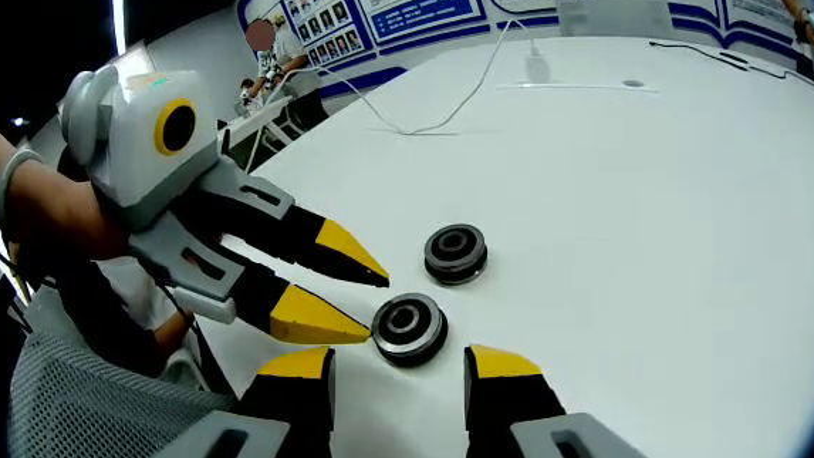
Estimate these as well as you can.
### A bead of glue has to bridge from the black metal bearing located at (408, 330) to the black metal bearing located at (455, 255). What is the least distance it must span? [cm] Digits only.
2

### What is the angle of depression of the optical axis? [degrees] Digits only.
36

